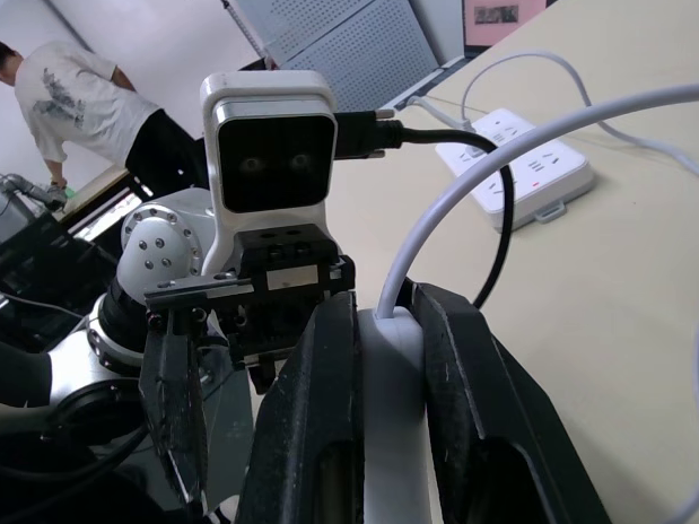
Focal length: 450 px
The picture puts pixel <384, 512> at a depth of 9 centimetres.
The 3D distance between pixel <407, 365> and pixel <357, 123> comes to 11 centimetres.
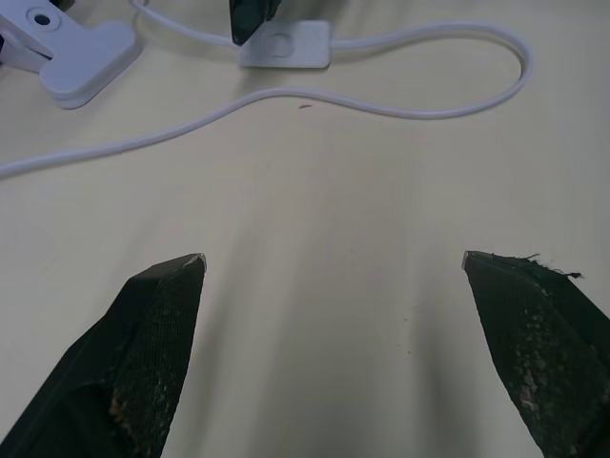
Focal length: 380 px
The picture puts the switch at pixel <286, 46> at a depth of 22 centimetres.
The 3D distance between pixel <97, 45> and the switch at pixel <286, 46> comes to 13 centimetres.
